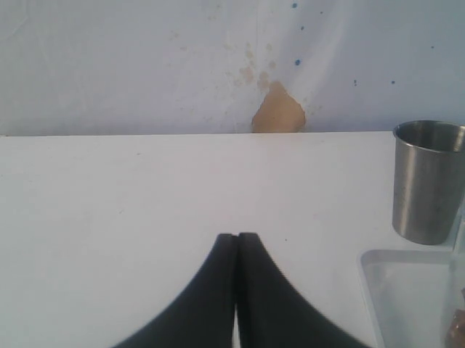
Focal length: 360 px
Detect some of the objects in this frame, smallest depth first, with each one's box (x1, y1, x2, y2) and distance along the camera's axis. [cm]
- stainless steel cup: [392, 120, 465, 245]; 37.1 cm
- brown object: [252, 82, 306, 133]; 74.2 cm

